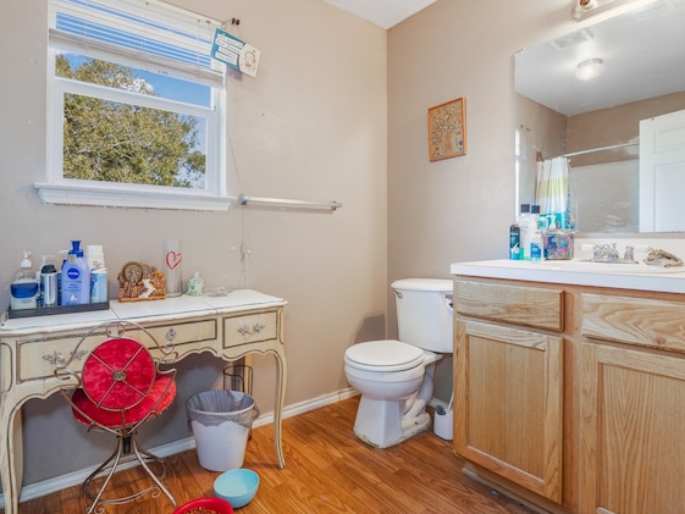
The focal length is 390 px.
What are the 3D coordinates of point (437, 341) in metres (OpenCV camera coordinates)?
(0.51, 0.45, 2.08)

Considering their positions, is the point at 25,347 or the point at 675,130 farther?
the point at 675,130

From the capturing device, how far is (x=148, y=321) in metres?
1.39

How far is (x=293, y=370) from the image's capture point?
7.59ft

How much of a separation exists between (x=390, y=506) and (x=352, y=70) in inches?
95.7

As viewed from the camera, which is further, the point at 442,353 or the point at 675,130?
the point at 442,353

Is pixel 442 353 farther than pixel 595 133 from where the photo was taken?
Yes

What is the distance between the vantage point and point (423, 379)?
85.7 inches

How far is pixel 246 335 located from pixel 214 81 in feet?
4.30

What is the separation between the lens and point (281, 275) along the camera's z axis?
225cm

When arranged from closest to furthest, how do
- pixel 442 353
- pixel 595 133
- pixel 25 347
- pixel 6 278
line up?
pixel 25 347 → pixel 6 278 → pixel 595 133 → pixel 442 353

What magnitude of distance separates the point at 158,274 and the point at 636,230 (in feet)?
6.86

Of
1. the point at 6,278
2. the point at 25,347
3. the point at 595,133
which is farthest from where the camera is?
the point at 595,133

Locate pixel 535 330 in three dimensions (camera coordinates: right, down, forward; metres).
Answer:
(0.70, 0.27, 1.42)

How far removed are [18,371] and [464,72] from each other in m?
2.45

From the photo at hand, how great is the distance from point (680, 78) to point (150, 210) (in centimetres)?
230

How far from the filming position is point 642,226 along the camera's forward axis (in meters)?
1.63

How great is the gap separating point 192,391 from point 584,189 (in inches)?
83.1

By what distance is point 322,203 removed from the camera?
2404mm

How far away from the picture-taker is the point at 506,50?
80.9 inches

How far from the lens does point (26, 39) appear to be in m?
1.51

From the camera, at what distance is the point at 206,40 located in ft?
6.46

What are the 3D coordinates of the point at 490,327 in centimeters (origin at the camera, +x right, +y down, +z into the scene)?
(59, 28, 155)
